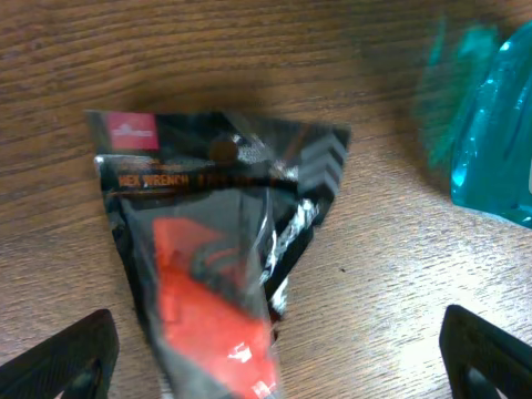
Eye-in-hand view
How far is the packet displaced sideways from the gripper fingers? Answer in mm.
20 millimetres to the left
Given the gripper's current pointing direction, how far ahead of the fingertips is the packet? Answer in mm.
43 millimetres
